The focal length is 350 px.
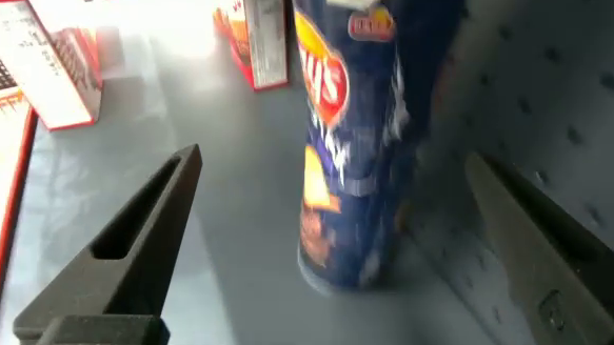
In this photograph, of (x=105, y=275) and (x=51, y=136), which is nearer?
(x=105, y=275)

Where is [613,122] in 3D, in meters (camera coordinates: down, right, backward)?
(-0.020, 0.125, -0.138)

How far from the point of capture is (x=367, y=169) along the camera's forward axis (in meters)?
0.156

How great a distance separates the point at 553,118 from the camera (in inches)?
6.19

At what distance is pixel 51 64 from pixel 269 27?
21.3 cm

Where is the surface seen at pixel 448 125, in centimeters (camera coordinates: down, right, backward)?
(-3.0, 8.9, -21.7)

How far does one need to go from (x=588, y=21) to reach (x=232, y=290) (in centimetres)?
26.0

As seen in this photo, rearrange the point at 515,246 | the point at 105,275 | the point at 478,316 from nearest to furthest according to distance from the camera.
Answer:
the point at 105,275 → the point at 515,246 → the point at 478,316

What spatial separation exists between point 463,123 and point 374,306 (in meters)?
0.146

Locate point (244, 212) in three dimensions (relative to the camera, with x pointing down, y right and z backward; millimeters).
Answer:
(37, -57, -319)

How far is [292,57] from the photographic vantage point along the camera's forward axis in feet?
1.356

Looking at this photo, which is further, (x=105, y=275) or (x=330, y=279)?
(x=330, y=279)

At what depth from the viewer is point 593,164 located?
0.149m

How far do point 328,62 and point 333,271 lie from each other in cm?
15.1

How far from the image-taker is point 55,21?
333 mm

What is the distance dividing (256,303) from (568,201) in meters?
0.205

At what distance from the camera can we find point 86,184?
33.2cm

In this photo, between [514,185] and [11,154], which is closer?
[514,185]

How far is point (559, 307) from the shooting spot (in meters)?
0.077

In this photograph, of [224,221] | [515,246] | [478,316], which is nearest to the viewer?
[515,246]

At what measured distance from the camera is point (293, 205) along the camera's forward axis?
326mm

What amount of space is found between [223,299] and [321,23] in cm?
21.4

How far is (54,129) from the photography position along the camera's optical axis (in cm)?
37.6
